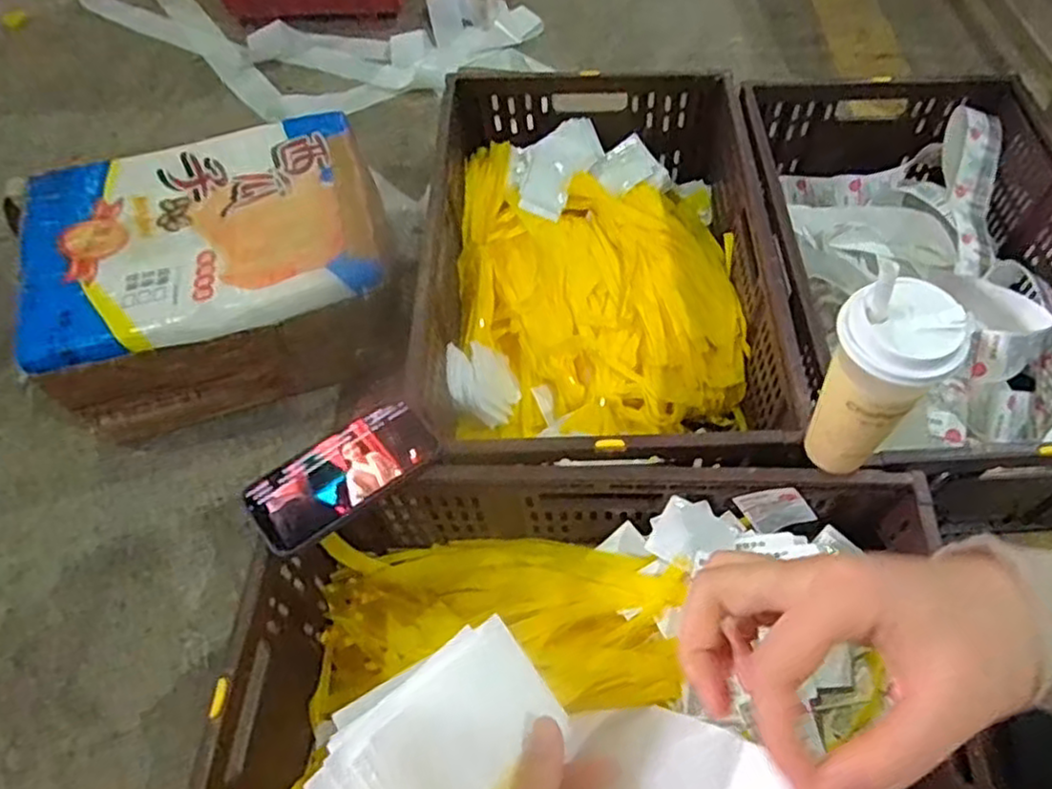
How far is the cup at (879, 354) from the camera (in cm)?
55.5
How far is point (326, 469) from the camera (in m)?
0.613
